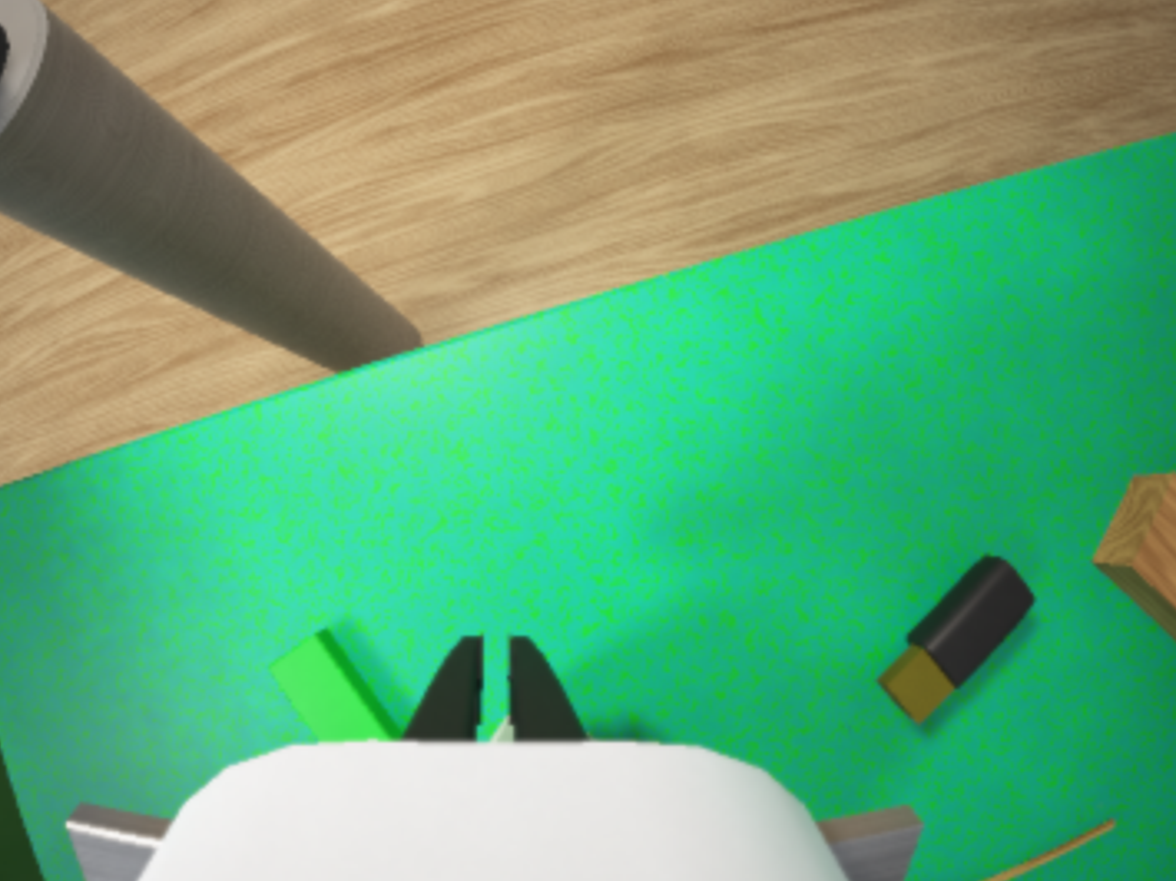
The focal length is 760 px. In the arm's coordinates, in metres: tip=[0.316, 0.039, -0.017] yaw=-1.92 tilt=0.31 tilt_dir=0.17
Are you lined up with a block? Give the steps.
Block: at (332, 693)
Going straight down, the gripper lands at: (524, 619)
Gap right in the image ≈ -0.052 m
Gap up in the image ≈ -0.022 m
Image right, in the arm's axes = (cos(yaw), sin(yaw)) = (cos(-1.92), sin(-1.92)) = (-0.342, -0.940)
Image up, in the arm's axes = (-sin(yaw), cos(yaw)) = (0.940, -0.342)
Move = gap right × image right + gap up × image up = -0.052 × (-0.342, -0.940) + (-0.022) × (0.940, -0.342) = (-0.003, 0.056) m
New position = tip + move = (0.316, 0.039) + (-0.003, 0.056) = (0.313, 0.095) m
Distance to move = √((-0.003)² + 0.056²) = 0.056 m
Lined up (within 0.02 m)? 0.056 ≥ 0.02, so no
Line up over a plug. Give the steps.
Plug: at (959, 637)
Going straight down, the gripper lands at: (524, 619)
Gap right in the image ≈ 0.116 m
Gap up in the image ≈ -0.006 m
Image right, in the arm's axes = (cos(yaw), sin(yaw)) = (cos(-1.92), sin(-1.92)) = (-0.342, -0.940)
Image up, in the arm's axes = (-sin(yaw), cos(yaw)) = (0.940, -0.342)
Move = gap right × image right + gap up × image up = 0.116 × (-0.342, -0.940) + (-0.006) × (0.940, -0.342) = (-0.045, -0.107) m
New position = tip + move = (0.316, 0.039) + (-0.045, -0.107) = (0.271, -0.068) m
Distance to move = √((-0.045)² + (-0.107)²) = 0.116 m
Lined up to begin with (within 0.02 m)? 0.116 ≥ 0.02, so no
